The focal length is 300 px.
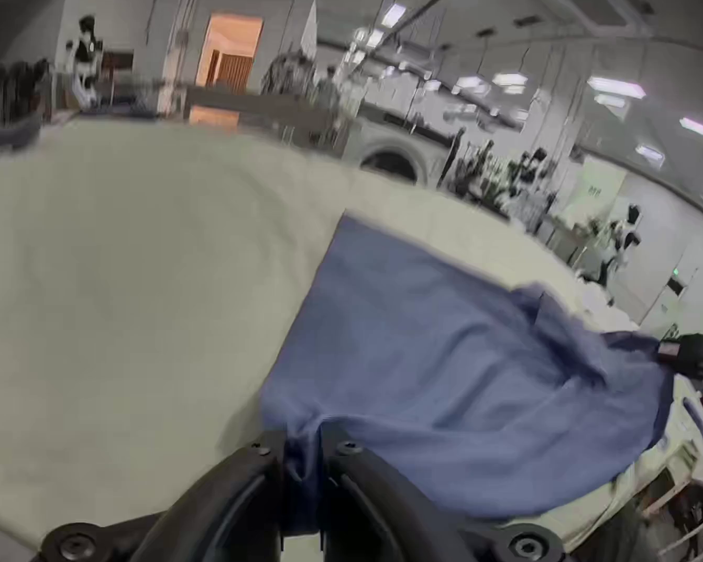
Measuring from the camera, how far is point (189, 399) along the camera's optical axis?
15.0 cm

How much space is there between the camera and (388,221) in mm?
554

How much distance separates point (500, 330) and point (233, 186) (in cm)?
44.5

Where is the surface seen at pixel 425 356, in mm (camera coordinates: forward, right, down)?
(263, 69, 68)

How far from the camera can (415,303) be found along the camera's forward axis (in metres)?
0.33

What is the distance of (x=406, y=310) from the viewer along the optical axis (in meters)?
0.31

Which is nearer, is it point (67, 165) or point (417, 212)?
point (67, 165)

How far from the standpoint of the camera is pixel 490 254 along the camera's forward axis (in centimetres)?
64.4

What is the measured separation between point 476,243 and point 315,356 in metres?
0.58

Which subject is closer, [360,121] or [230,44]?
[360,121]

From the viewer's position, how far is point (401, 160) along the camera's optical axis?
160.5 centimetres

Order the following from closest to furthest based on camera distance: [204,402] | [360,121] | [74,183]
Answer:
[204,402] < [74,183] < [360,121]

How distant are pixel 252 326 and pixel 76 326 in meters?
0.14

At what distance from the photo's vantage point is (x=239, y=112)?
1195 millimetres

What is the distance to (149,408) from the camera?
133 millimetres

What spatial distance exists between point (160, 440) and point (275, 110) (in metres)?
1.42

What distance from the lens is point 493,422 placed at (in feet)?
0.71

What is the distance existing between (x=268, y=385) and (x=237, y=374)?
0.87 inches

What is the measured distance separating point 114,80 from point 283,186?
548.7 cm

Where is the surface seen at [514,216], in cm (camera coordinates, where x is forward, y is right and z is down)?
(426.1, 258.1, -102.2)

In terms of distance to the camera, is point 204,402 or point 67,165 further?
point 67,165

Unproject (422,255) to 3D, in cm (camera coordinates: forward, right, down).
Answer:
(45.6, 11.0, -4.0)

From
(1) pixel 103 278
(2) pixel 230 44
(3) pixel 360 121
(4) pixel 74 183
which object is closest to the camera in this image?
(1) pixel 103 278
